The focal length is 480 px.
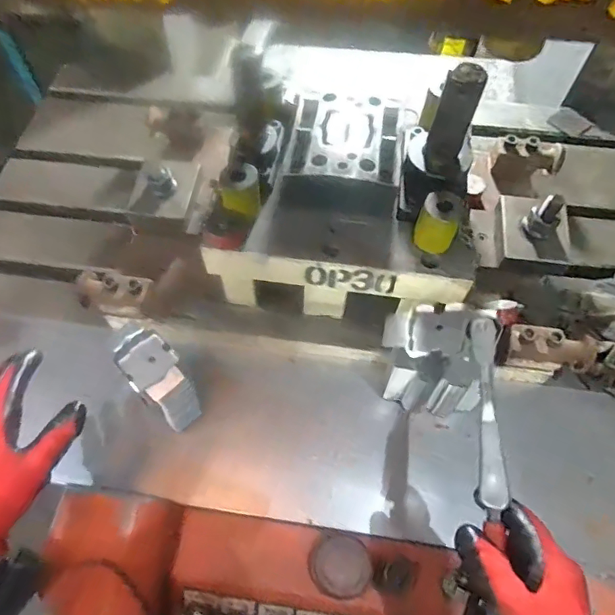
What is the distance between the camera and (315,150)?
51.7 cm

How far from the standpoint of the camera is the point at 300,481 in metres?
0.528

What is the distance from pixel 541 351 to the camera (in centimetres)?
54.4

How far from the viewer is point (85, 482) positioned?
1.637 ft

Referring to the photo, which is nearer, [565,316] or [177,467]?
[177,467]

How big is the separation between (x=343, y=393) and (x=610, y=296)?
0.345 meters

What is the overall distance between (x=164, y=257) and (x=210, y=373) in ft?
0.610

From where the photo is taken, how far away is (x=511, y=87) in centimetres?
111.0

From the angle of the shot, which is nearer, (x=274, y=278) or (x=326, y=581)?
(x=326, y=581)

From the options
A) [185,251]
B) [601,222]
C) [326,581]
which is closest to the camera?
[326,581]

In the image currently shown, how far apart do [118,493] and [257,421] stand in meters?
0.172

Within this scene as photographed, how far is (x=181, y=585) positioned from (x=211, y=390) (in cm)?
21.0

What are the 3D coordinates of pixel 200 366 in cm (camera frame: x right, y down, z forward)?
(-13.2, 7.3, 56.6)

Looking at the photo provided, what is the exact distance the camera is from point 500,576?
29.4 cm

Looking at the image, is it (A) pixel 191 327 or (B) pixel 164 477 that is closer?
(B) pixel 164 477

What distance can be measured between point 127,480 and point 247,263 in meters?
0.279

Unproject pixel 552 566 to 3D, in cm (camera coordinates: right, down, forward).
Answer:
(15.2, 16.3, 29.9)

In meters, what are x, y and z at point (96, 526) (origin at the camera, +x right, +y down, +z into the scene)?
(-0.215, 0.223, 0.456)

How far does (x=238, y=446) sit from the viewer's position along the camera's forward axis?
0.543m

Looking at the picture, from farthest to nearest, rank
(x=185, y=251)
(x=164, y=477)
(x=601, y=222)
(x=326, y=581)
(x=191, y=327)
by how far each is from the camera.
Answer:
(x=601, y=222) → (x=185, y=251) → (x=191, y=327) → (x=164, y=477) → (x=326, y=581)

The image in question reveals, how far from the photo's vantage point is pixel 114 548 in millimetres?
449

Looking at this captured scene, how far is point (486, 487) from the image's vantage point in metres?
0.334

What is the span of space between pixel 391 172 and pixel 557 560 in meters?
0.366
